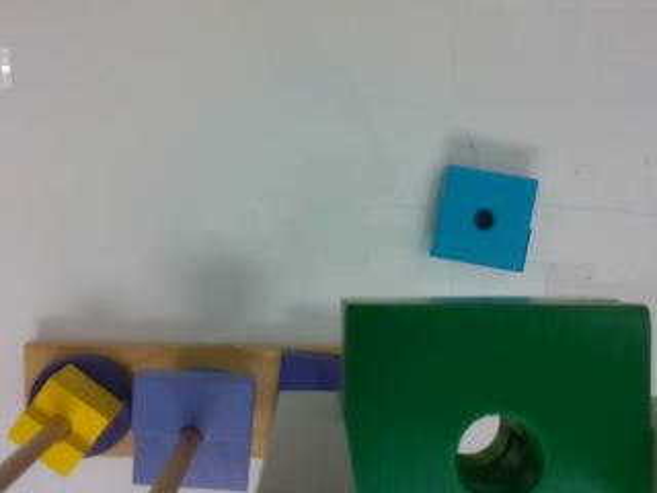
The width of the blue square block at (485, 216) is 6.6 cm.
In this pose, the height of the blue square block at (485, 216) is 2.5 cm.
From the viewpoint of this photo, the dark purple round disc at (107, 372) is 45.5 cm away.
